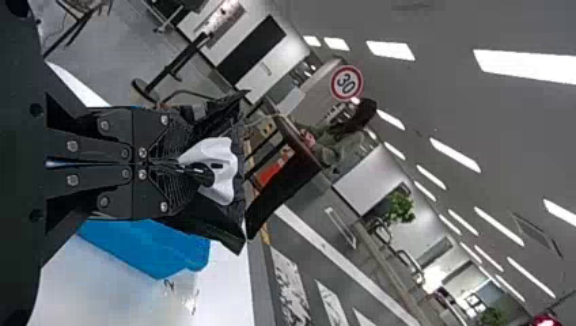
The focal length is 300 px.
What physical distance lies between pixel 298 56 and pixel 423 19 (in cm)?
466.7

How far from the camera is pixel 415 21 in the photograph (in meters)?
3.26

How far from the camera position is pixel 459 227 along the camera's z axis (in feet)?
23.48

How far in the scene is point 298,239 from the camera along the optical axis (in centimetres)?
380.9

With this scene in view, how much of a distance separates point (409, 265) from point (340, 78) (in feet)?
17.40

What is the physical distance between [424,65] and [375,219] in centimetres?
485.2

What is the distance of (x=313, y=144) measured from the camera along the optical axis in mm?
2310

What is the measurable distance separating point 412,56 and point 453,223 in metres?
5.15

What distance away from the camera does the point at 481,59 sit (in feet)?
8.91

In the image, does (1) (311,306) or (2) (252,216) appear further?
(1) (311,306)

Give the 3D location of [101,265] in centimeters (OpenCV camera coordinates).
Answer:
(-25.2, 13.7, 38.6)

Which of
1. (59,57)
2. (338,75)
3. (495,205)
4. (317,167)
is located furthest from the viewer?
(495,205)

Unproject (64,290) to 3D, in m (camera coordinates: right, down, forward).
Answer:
(-0.257, 0.145, 0.330)

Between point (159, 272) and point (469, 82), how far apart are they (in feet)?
12.18

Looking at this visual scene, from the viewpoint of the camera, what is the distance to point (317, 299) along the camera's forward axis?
292.3cm

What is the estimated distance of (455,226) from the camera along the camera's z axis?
723.7 cm

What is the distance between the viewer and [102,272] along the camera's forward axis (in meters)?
0.38

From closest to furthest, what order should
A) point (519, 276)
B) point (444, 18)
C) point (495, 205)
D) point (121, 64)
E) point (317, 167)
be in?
point (317, 167) < point (444, 18) < point (121, 64) < point (495, 205) < point (519, 276)

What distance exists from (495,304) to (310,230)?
4627 mm

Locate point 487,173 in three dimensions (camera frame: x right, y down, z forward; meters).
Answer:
(2.964, 0.172, 4.450)

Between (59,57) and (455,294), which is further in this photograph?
(455,294)

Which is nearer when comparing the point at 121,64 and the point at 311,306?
the point at 311,306

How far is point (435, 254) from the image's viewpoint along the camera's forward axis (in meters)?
7.07
